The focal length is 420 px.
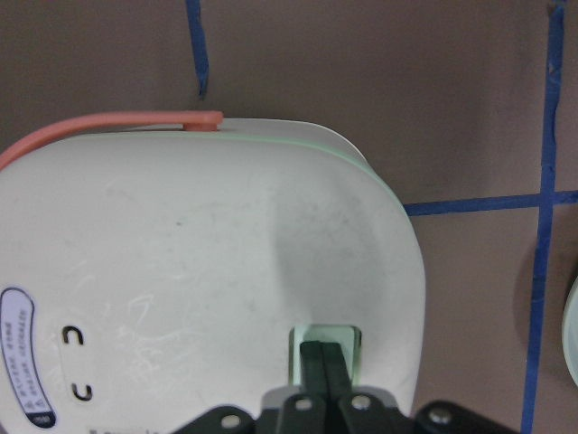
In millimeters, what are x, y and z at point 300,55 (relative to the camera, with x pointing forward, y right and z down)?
(293, 4, -111)

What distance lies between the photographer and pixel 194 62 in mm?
300

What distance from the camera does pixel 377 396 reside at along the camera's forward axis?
0.380 ft

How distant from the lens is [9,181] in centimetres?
14.8

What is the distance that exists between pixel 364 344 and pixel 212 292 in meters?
0.057

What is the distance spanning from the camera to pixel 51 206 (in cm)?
14.3

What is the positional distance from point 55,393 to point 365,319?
124mm

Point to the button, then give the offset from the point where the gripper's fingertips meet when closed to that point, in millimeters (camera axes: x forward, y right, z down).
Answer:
[325,333], offset (-13, 0, -18)

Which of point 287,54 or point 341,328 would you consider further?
point 287,54

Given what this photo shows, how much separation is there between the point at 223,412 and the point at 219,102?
0.795 feet

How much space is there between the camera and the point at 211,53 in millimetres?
297

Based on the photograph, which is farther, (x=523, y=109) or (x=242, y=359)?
(x=523, y=109)

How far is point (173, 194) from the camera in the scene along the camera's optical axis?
0.138m

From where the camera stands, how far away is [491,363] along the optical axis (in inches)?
13.98

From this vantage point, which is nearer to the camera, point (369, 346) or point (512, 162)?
point (369, 346)

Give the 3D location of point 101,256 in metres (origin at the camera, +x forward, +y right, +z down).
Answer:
(0.144, -0.066, 0.014)

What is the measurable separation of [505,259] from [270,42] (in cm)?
24.1

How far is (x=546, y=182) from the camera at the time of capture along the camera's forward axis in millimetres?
306
